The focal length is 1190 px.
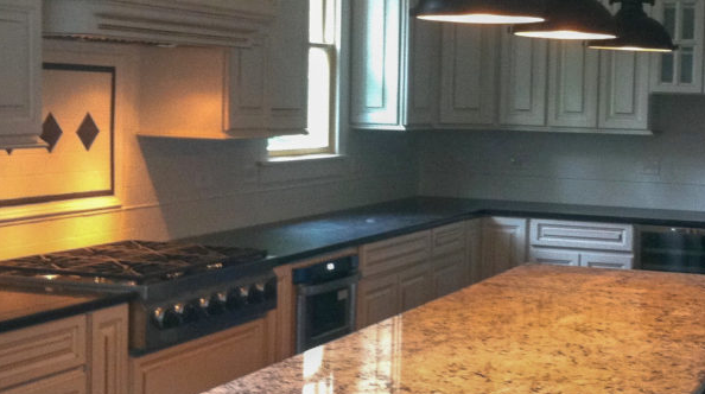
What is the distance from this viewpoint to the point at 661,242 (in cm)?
633

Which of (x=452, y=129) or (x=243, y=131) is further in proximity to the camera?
(x=452, y=129)

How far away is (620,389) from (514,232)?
419cm

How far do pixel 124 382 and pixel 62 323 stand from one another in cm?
38

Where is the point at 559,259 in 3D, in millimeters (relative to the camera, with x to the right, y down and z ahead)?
(1156, 350, 6597)

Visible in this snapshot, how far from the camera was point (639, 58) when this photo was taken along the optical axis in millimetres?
6536

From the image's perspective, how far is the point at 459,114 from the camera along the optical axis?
6872mm

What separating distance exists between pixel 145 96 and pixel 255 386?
246cm

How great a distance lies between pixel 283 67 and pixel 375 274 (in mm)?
1037

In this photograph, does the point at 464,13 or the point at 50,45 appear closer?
the point at 464,13

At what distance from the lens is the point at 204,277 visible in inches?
163

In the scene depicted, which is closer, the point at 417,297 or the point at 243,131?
the point at 243,131

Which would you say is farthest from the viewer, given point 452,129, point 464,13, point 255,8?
point 452,129

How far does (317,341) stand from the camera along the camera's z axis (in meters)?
4.92

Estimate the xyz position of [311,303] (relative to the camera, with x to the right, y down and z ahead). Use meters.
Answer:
(-0.16, 0.43, 4.85)

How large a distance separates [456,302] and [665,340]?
2.50 feet

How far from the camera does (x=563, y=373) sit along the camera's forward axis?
8.83 feet

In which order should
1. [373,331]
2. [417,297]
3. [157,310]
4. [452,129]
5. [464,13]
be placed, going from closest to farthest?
[464,13], [373,331], [157,310], [417,297], [452,129]

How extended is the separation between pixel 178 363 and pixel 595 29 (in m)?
1.88

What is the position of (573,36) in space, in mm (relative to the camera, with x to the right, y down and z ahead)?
(594, -433, 3163)

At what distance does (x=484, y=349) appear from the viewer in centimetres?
296

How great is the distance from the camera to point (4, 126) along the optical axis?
12.1ft

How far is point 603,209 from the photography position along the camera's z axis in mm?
6823
